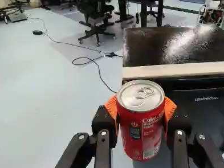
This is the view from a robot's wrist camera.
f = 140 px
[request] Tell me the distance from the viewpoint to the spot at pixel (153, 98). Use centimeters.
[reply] About 15.8 centimeters
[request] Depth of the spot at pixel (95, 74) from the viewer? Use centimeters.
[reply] About 174.7 centimeters
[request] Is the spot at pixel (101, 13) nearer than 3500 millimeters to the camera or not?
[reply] Yes
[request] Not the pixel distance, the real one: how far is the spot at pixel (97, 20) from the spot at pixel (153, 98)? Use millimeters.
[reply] About 2383 millimeters
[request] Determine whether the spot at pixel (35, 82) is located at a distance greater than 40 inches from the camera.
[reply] Yes
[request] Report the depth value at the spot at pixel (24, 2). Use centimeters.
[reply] About 534.9 centimeters
